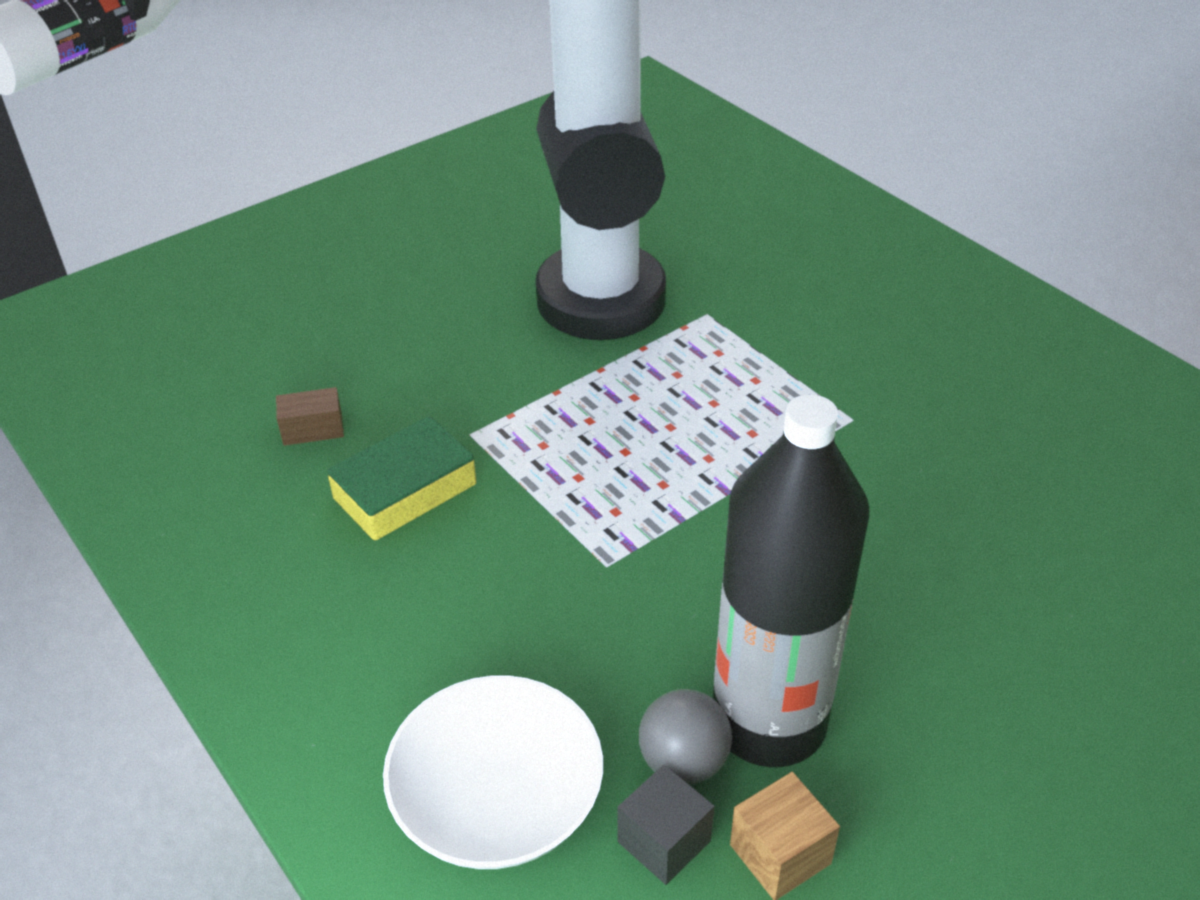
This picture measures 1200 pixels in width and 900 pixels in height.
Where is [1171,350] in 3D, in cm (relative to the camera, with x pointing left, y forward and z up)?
(-104.7, 232.1, 18.2)

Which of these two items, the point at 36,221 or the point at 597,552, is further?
the point at 36,221

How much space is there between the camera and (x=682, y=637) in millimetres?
1016

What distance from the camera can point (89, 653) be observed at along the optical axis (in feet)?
6.062

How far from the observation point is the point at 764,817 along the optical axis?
0.844 m

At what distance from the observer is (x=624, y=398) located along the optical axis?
4.026 ft

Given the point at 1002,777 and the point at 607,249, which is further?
the point at 607,249

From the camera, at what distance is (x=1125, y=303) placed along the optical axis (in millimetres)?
2424

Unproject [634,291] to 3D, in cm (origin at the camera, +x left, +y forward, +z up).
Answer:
(-3.5, 129.4, 16.2)

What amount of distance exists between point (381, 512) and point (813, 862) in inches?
18.10

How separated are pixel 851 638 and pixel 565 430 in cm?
34.1

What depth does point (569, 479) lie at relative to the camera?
3.765 ft

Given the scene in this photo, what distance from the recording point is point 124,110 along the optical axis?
3.015 metres

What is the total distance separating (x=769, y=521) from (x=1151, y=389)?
63.8 centimetres

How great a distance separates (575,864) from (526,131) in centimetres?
100.2

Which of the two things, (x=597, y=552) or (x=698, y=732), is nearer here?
(x=698, y=732)

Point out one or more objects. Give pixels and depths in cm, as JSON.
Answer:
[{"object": "ball", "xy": [685, 735], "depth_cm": 87.8}, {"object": "block", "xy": [783, 835], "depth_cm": 83.5}]

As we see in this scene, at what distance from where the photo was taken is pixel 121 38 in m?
1.023
